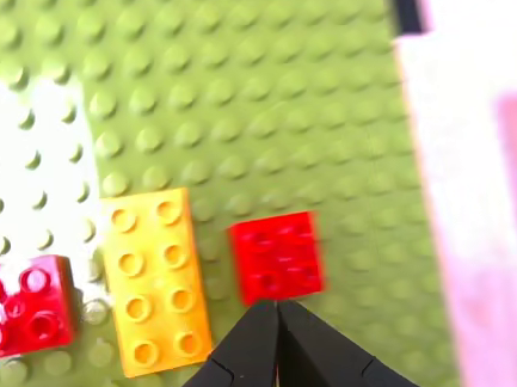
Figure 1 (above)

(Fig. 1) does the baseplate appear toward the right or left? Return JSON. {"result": "left"}
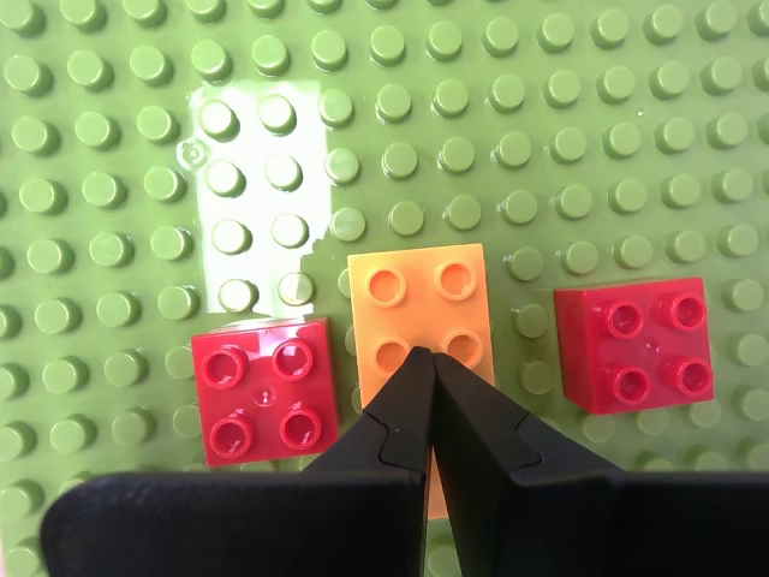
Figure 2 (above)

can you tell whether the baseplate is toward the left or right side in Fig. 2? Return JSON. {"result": "right"}
